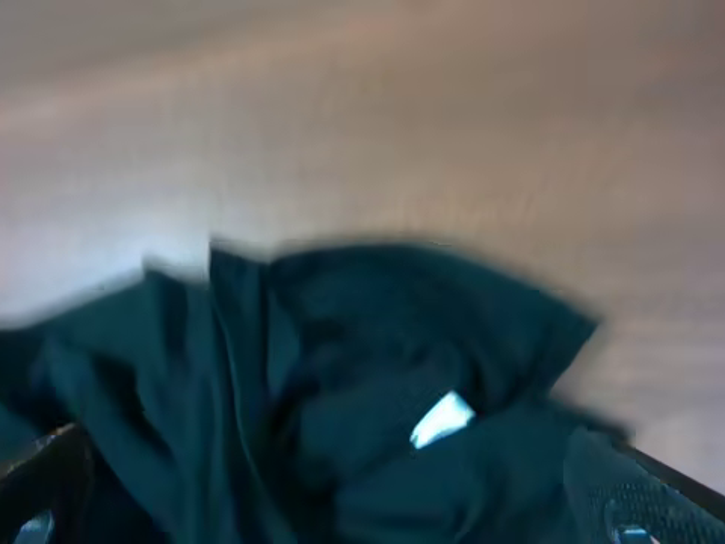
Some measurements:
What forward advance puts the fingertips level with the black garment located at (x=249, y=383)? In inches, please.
5.8 inches.
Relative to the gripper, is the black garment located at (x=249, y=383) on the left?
Yes.
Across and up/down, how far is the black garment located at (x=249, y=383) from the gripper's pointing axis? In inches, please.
2.0 inches left, 3.8 inches down.
